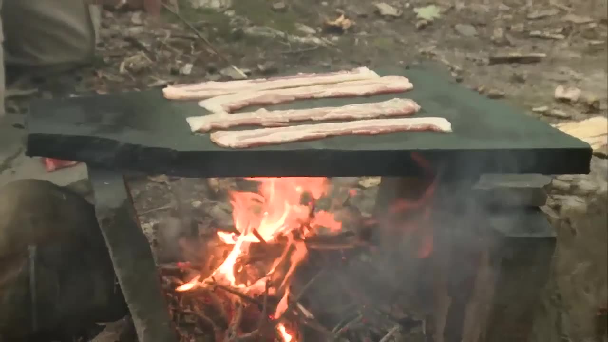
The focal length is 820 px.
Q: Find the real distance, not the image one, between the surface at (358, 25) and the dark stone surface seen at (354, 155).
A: The real-world distance between the surface at (358, 25) and the dark stone surface seen at (354, 155) is approximately 0.514 meters.
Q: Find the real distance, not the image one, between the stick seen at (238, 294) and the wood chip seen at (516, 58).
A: The real-world distance between the stick seen at (238, 294) and the wood chip seen at (516, 58) is approximately 0.652 meters.
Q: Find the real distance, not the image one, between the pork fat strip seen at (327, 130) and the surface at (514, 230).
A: The real-world distance between the pork fat strip seen at (327, 130) and the surface at (514, 230) is approximately 0.212 meters.
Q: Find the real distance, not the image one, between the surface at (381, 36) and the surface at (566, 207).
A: The real-world distance between the surface at (381, 36) and the surface at (566, 207) is approximately 0.385 meters.
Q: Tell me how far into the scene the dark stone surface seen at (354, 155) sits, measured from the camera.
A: The depth of the dark stone surface seen at (354, 155) is 0.791 meters.
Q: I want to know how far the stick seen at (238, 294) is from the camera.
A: The stick seen at (238, 294) appears at a camera distance of 0.965 meters.
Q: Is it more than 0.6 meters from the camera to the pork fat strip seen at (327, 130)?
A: Yes.
